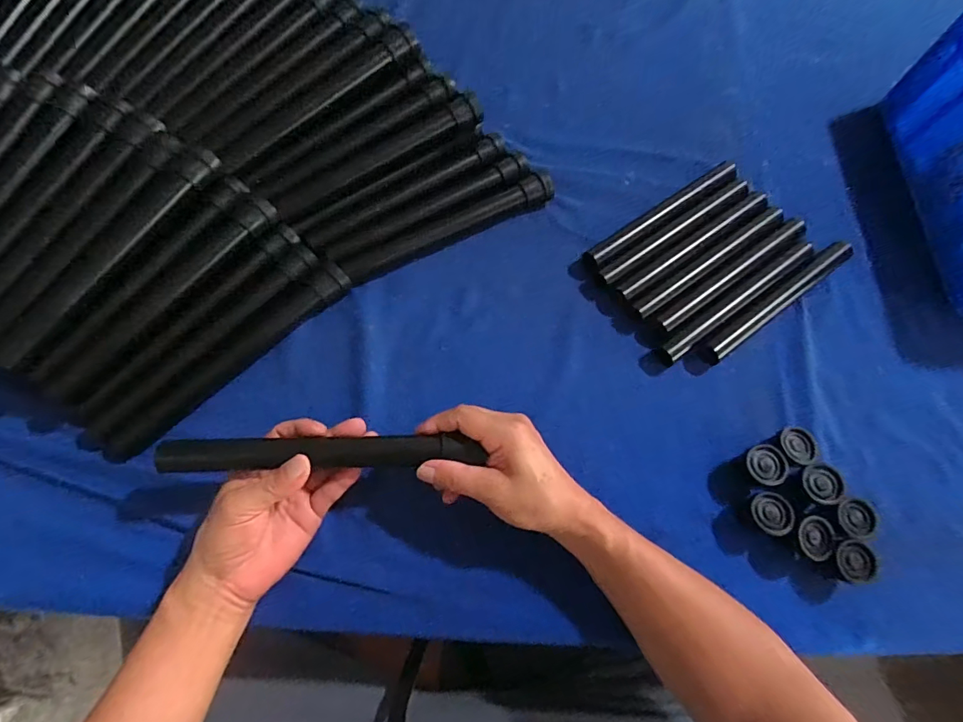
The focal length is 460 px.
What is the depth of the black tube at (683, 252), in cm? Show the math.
Opposite edges: (622, 294), (764, 195)
Physical size ≈ 18.4 cm
Size in pixels = √((764 - 622)² + (294 - 195)²) = 173 px
Depth = focal length × physical size / size in pixels = 460 × 18.4 / 173 = 48.9 cm
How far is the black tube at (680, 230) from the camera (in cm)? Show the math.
Opposite edges: (604, 278), (746, 181)
Physical size ≈ 18.5 cm
Size in pixels = √((746 - 604)² + (278 - 181)²) = 172 px
Depth = focal length × physical size / size in pixels = 460 × 18.5 / 172 = 49.5 cm
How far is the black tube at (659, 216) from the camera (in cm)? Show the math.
Opposite edges: (589, 263), (735, 165)
Physical size ≈ 19.4 cm
Size in pixels = √((735 - 589)² + (263 - 165)²) = 176 px
Depth = focal length × physical size / size in pixels = 460 × 19.4 / 176 = 50.7 cm
